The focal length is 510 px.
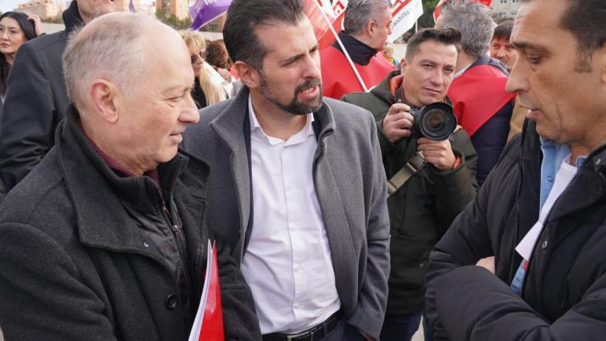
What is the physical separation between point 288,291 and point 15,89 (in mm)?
1624

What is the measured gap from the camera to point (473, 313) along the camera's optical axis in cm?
137

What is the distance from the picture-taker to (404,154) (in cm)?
271

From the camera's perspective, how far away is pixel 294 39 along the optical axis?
2.14m

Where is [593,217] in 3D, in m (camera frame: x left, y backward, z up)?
(-0.69, -1.28, -0.11)

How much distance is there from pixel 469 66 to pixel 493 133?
23.8 inches

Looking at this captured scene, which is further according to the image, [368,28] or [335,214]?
[368,28]

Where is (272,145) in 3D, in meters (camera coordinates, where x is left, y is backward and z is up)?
(0.13, -2.11, 0.10)

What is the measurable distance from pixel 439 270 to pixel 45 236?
46.5 inches

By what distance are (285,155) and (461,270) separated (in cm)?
85

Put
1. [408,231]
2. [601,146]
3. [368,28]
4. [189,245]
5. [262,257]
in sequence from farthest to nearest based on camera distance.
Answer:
1. [368,28]
2. [408,231]
3. [262,257]
4. [189,245]
5. [601,146]

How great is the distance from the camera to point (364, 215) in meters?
2.18

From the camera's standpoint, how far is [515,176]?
1.63 metres

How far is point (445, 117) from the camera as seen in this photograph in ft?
7.85

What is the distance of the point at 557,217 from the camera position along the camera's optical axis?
1.30 m

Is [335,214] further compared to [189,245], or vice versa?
[335,214]

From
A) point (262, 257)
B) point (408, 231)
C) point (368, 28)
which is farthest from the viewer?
point (368, 28)

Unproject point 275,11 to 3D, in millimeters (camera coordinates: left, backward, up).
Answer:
(117, -2131, 664)

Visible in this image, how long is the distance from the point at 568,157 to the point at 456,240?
46 cm

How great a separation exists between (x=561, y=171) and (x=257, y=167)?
108cm

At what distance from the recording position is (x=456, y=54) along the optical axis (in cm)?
293

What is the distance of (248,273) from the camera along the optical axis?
2044 mm

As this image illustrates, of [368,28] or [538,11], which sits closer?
[538,11]
